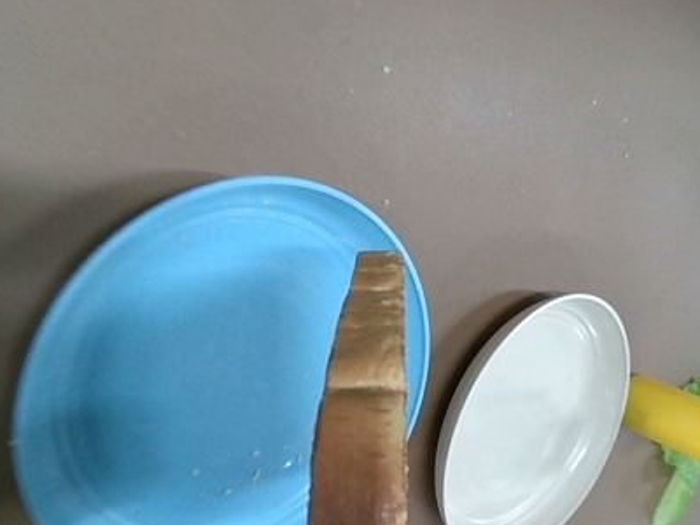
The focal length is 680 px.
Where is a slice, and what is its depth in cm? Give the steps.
Location: (363, 447)
Edge pixels: (315, 433), (404, 438)
Span in pixels = √((404 - 315)² + (438 - 433)²) = 89 px
Physical span ≈ 1.8 cm
Distance from the camera = focal length × physical span / span in pixels = 680 × 1.8 / 89 = 13.8 cm
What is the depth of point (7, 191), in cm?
24.2
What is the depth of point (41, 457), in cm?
27.0
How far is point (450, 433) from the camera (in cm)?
42.4
